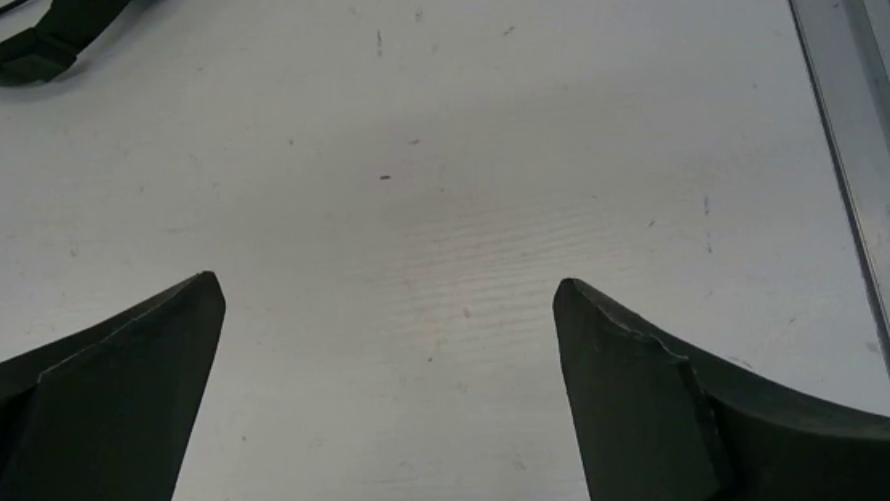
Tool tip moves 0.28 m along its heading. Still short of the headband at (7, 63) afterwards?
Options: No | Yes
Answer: No
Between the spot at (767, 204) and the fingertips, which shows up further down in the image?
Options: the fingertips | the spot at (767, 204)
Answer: the fingertips
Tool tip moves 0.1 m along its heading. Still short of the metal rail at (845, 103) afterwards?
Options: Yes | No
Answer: Yes
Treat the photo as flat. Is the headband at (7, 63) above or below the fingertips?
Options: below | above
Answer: above
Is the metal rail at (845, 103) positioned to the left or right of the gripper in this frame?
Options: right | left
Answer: right
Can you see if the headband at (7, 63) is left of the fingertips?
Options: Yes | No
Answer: Yes
